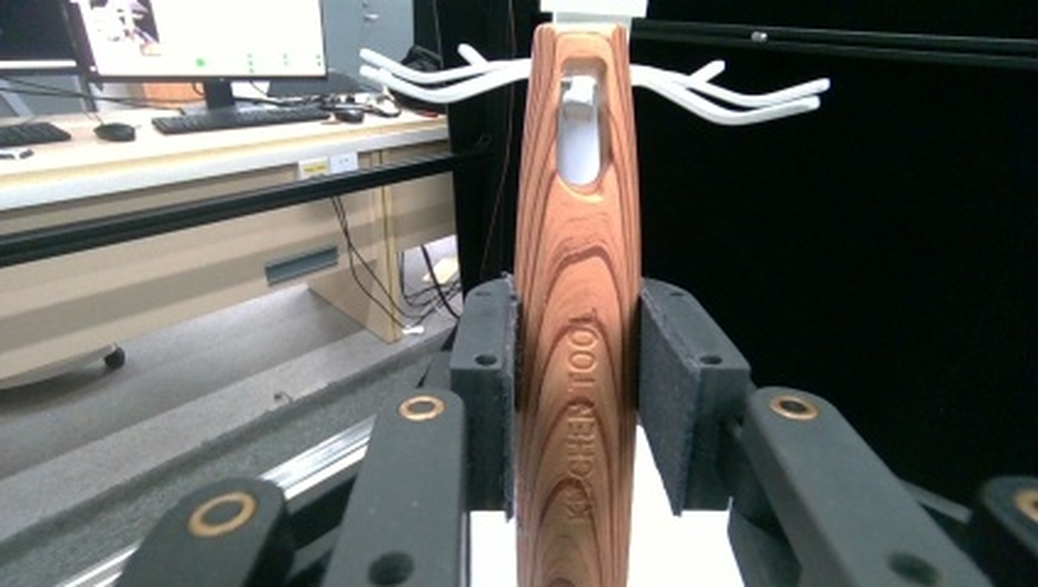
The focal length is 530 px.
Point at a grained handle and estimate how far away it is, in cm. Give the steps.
Location: (574, 304)
Edge pixels: (525, 305), (635, 305)
Apparent span = 635 - 525 = 110 px
Physical span ~ 2.1 cm
Depth = focal length * physical span / apparent span = 530 * 2.1 / 110 = 10.1 cm
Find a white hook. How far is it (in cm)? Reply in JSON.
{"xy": [578, 103], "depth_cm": 9.5}
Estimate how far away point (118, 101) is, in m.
1.502
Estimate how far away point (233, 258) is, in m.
1.355
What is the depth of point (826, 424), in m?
0.065
